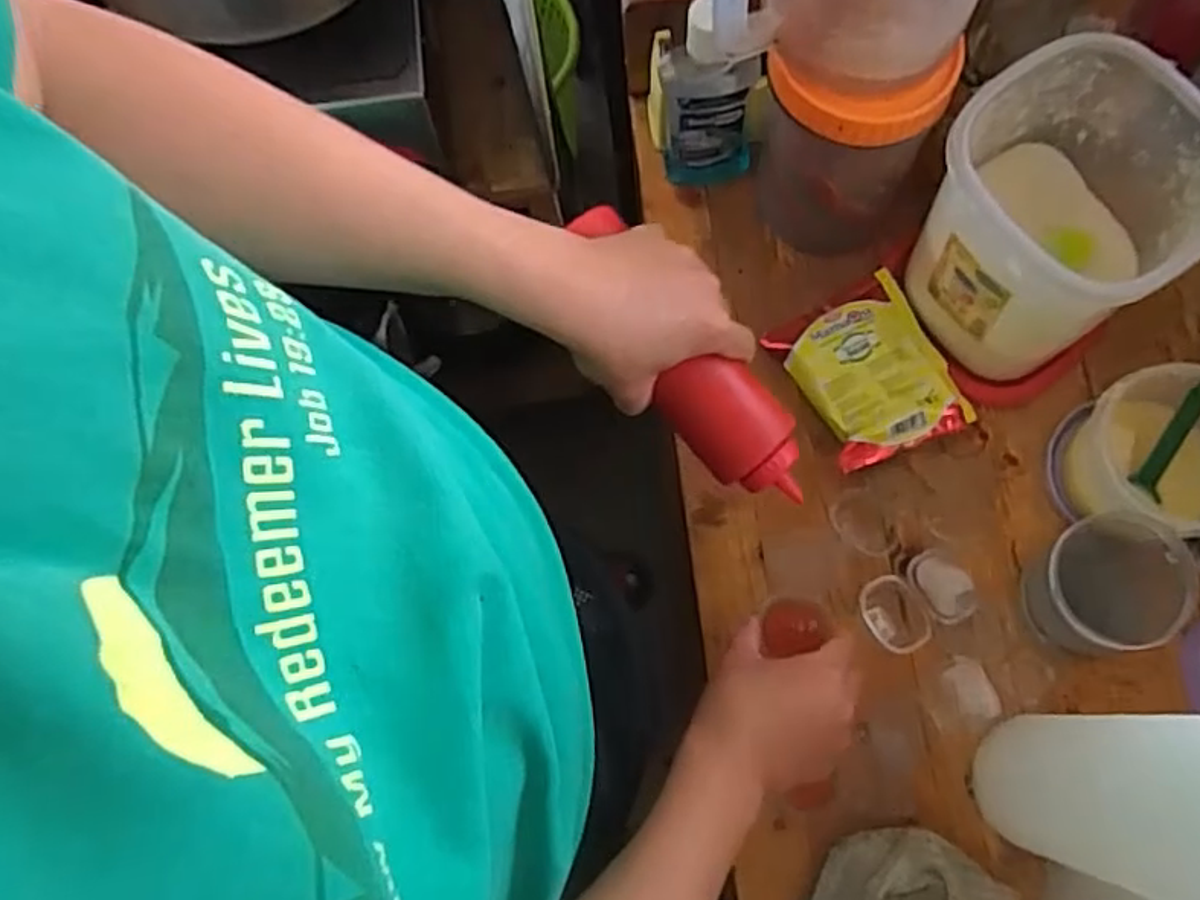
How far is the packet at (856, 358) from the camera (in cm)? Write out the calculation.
Edge pixels: (827, 308), (914, 447)
Actual size ≈ 12.7 cm
Size in the image = sqrt((914 - 827)^2 + (447 - 308)^2) = 164 px
Focal length ≈ 850 px
Distance = focal length * actual size / size in the image = 850 * 12.7 / 164 = 65.8 cm
